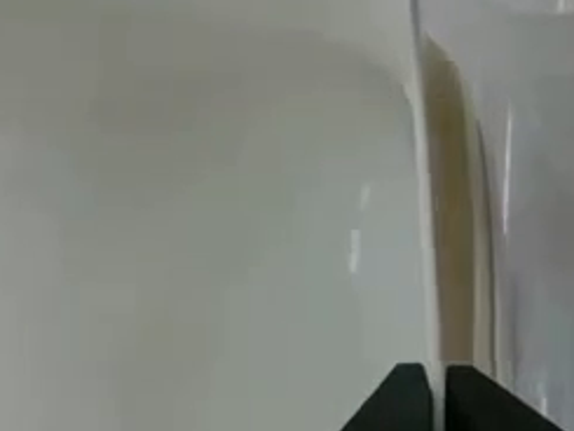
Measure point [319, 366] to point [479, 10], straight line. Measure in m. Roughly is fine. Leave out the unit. 0.14
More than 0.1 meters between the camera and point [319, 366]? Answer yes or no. Yes.
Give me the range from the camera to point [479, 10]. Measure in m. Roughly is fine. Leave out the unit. 0.28
